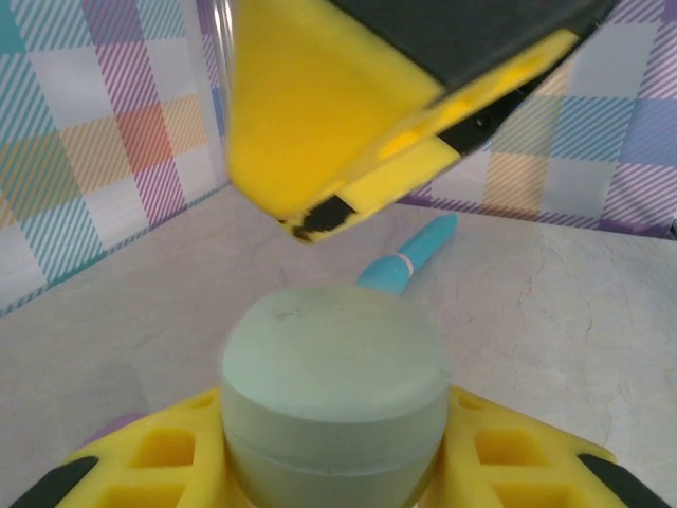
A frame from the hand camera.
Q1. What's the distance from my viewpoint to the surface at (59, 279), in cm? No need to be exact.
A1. The camera is 55 cm from the surface at (59, 279).

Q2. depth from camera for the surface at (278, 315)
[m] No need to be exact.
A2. 0.08 m from the camera.

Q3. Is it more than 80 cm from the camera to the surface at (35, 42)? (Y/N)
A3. N

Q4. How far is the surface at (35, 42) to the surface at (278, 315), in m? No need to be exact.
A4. Close to 0.58 m.

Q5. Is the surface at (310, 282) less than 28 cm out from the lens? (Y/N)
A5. N

